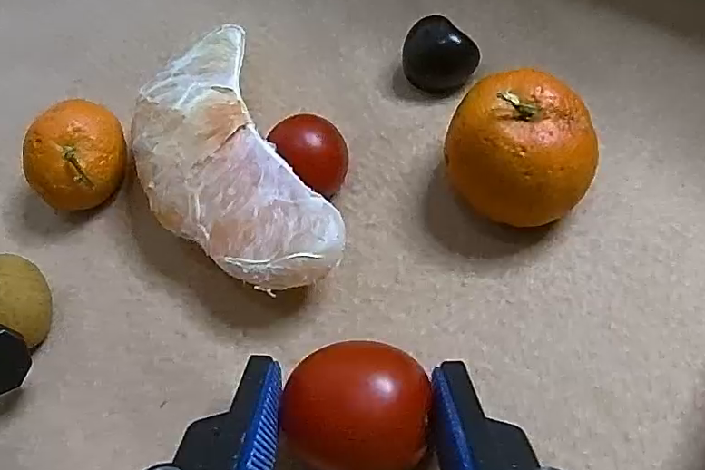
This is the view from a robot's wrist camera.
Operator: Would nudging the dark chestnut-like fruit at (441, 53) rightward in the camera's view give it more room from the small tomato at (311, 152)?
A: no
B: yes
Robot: B
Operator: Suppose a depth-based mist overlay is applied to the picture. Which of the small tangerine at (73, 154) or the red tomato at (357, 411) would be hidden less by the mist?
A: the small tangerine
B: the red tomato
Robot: B
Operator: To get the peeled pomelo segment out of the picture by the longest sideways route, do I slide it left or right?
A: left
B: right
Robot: B
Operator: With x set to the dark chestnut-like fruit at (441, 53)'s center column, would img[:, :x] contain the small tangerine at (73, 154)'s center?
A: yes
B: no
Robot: A
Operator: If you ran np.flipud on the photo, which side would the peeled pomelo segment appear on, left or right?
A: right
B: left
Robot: B
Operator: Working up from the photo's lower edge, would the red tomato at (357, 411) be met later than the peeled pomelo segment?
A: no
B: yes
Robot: A
